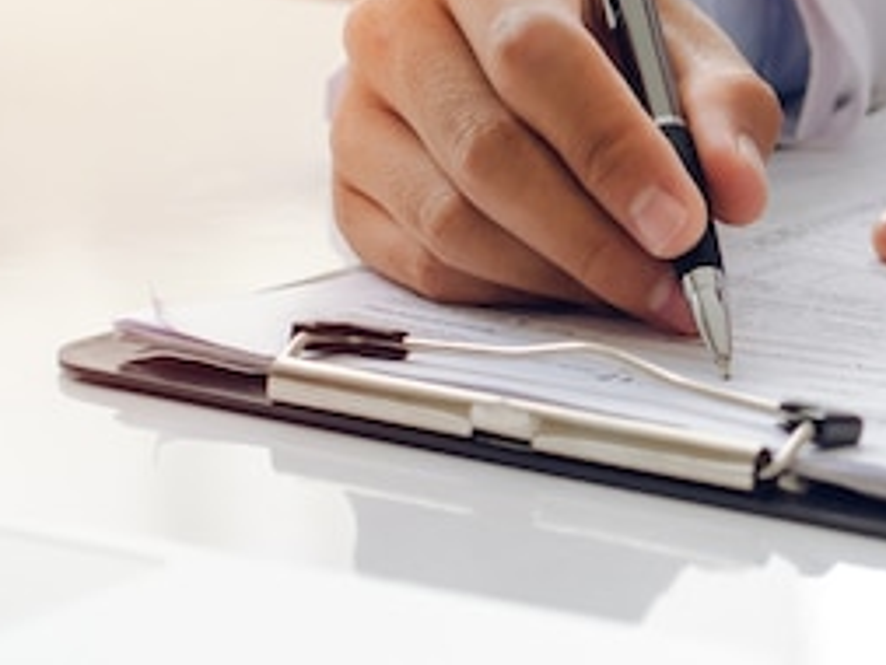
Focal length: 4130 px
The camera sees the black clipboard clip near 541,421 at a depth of 84.6 cm.
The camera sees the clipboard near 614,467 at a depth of 83.7 cm.
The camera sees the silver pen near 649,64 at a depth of 99.8 cm.
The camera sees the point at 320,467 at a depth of 85.0 cm.
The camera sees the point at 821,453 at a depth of 82.1 cm.
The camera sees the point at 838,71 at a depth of 114.6 cm.
